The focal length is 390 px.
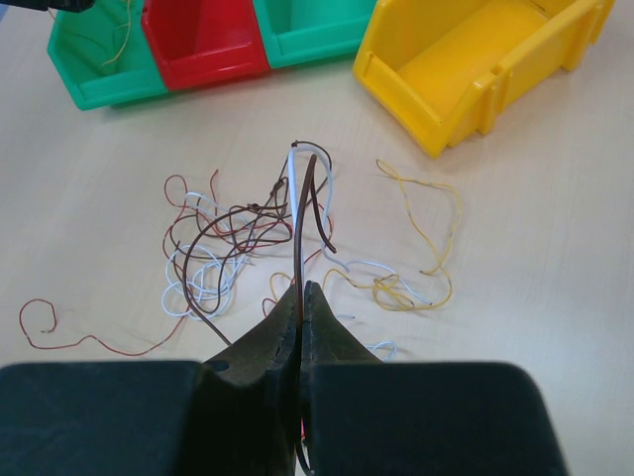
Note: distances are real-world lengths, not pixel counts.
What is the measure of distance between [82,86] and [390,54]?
1.117 ft

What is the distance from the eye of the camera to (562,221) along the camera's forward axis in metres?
0.294

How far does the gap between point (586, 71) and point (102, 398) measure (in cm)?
40.7

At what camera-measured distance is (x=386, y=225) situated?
1.093 feet

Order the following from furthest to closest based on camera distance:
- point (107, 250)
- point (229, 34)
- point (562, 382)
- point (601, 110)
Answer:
point (229, 34), point (107, 250), point (601, 110), point (562, 382)

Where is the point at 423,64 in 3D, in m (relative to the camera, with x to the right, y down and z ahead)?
(0.098, -0.165, 0.364)

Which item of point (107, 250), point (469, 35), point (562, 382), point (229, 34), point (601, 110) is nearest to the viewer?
point (562, 382)

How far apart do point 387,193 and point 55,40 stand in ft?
1.289

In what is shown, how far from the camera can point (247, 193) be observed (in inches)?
15.07

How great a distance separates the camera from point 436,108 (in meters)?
0.348

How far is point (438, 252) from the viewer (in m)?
0.314

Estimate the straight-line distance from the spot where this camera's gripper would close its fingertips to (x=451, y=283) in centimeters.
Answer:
18.9

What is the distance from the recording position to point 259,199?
1.236ft

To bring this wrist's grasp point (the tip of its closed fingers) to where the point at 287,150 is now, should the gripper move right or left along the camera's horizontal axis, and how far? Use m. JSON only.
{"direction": "left", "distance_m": 0.025}

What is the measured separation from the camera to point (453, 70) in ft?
1.162

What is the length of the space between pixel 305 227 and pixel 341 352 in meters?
0.275

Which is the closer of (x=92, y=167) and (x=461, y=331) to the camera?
(x=461, y=331)

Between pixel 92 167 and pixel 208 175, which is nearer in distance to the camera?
pixel 208 175

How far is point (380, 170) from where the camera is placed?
0.350m

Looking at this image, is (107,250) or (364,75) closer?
(364,75)

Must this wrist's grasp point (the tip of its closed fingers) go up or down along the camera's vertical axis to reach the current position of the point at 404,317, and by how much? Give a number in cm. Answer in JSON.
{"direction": "down", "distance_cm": 4.1}

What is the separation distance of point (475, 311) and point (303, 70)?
29.1 centimetres

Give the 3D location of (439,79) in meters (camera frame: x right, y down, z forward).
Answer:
(0.110, -0.147, 0.355)

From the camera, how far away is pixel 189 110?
43.8cm

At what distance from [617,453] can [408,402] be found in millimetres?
304

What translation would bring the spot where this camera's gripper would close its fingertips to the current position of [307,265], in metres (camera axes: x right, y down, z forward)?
(-0.005, 0.002, 0.193)

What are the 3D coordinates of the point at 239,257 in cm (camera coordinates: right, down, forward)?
(-7.4, 1.5, 36.4)
